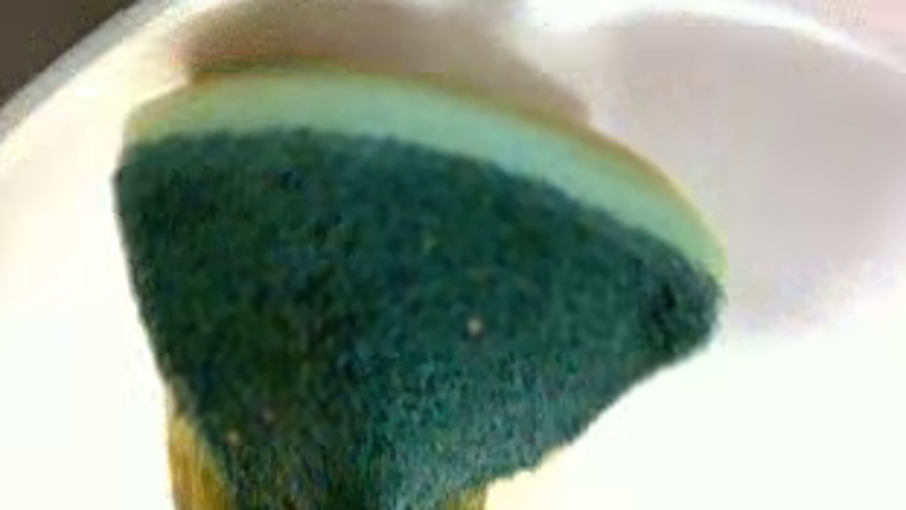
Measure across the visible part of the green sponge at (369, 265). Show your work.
True size ≈ 5.1 cm
Opposite edges: (172, 394), (575, 132)
Size in pixels = √((575 - 172)² + (394 - 132)²) = 481 px
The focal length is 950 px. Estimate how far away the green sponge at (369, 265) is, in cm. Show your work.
Distance = focal length · true size / size in pixels = 950 · 5.1 / 481 = 10.1 cm
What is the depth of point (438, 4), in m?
0.100
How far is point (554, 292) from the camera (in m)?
0.100
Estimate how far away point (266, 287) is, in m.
0.092
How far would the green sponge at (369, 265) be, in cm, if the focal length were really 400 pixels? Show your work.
Distance = focal length · true size / size in pixels = 400 · 5.1 / 481 = 4.2 cm
